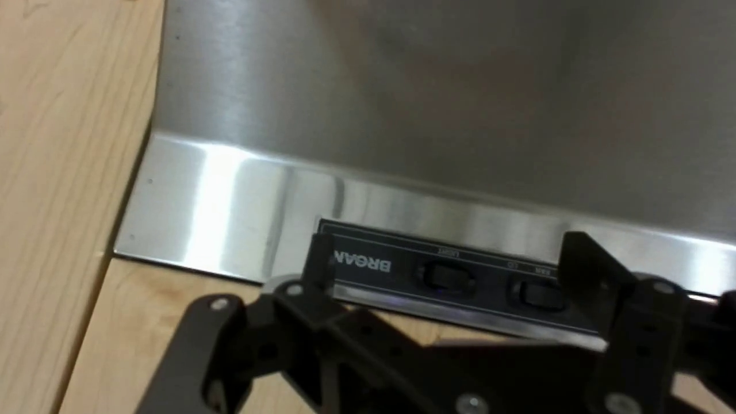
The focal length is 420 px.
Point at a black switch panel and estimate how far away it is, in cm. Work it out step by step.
Position in the image: (397, 267)
Edge pixels: (453, 322), (467, 248)
Apparent size = sqrt((467 - 453)^2 + (322 - 248)^2) = 75 px
Real size ≈ 3.8 cm
Depth = focal length * real size / apparent size = 420 * 3.8 / 75 = 21.3 cm
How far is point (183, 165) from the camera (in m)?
0.220
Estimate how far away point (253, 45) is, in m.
0.168
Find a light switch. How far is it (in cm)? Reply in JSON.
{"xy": [449, 276], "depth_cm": 21.1}
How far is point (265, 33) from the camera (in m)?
0.162
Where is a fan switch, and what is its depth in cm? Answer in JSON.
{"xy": [540, 295], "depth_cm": 21.0}
